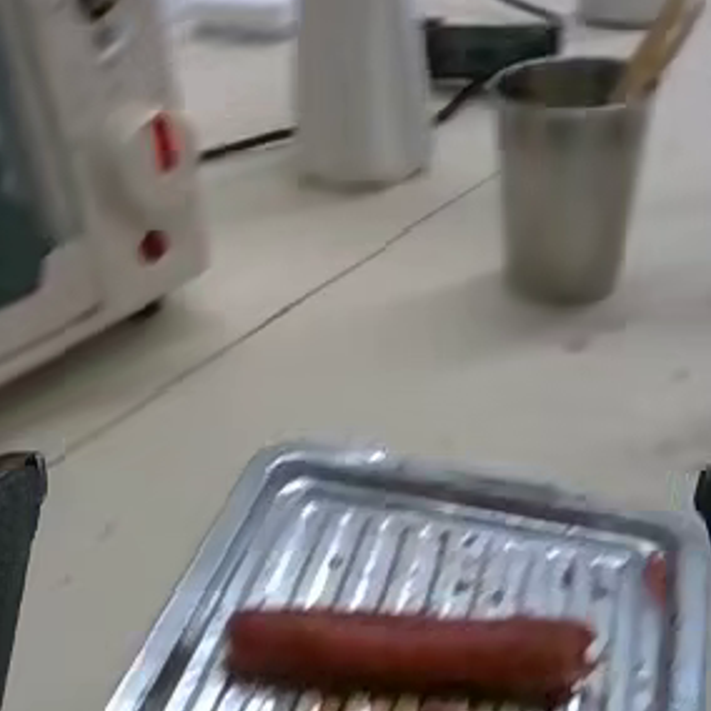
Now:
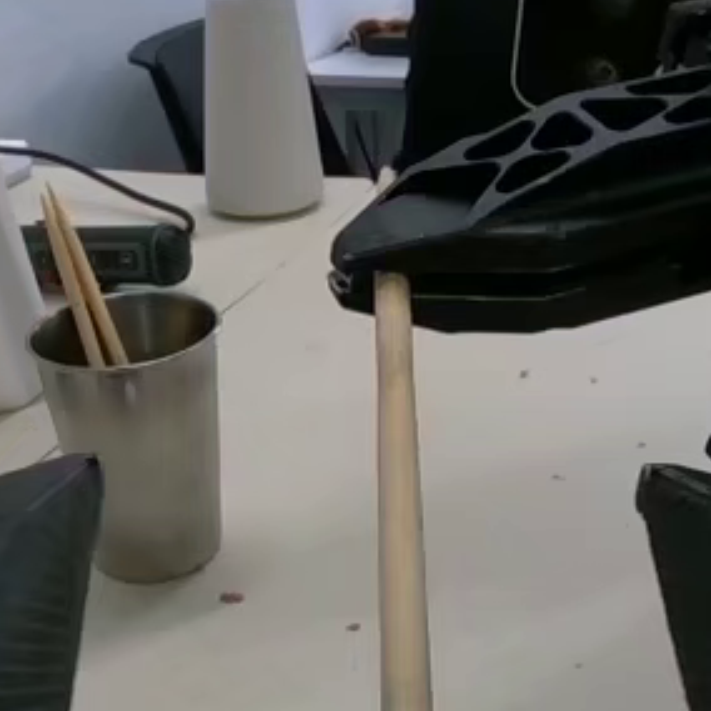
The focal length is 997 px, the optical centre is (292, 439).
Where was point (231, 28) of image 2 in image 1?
out of view
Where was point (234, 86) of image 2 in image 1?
out of view
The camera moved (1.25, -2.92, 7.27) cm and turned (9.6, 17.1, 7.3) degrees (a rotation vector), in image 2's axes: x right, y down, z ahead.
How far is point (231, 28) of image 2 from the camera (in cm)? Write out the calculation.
Match in image 1: out of view, so can't triangulate
Estimated depth: about 70.1 cm
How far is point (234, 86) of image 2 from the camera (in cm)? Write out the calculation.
Match in image 1: out of view, so can't triangulate
Estimated depth: about 71.2 cm
